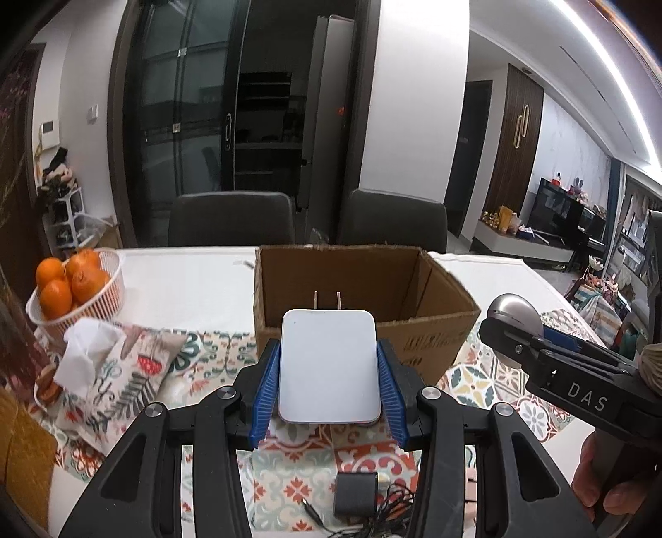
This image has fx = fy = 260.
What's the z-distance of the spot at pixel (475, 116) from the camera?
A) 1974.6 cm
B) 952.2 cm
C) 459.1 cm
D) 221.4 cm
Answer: D)
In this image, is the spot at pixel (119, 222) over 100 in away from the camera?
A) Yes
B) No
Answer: B)
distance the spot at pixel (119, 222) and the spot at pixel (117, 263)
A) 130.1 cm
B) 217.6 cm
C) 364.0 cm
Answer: A)
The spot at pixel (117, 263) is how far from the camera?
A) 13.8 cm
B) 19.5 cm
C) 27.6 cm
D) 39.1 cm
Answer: D)
